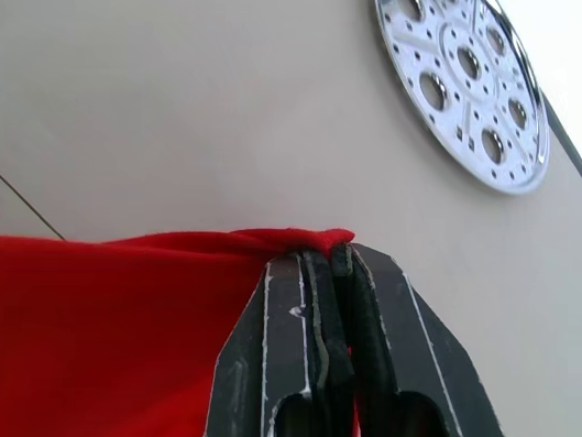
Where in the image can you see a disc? (463, 61)
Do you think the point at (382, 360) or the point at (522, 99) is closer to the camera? The point at (382, 360).
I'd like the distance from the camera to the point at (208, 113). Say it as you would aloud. Sixteen centimetres.
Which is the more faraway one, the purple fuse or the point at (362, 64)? Not visible.
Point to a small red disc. No small red disc visible.
